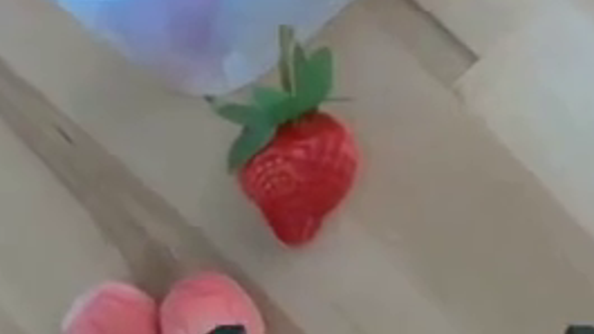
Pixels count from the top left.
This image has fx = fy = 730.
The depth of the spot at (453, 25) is 21.1cm.
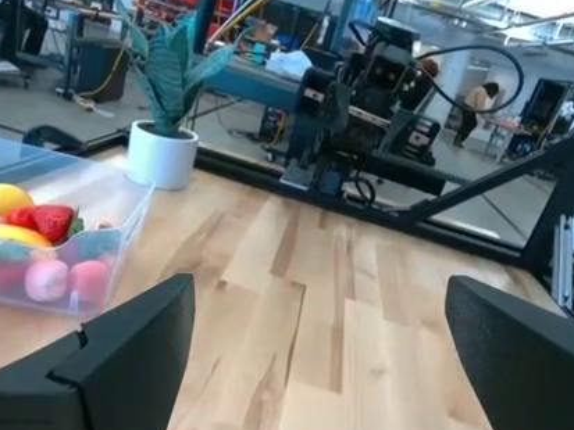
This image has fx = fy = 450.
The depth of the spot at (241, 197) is 65.8cm.
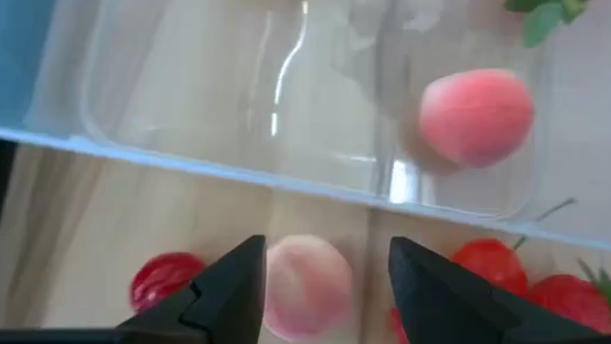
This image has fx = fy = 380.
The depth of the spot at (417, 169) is 14.1cm.
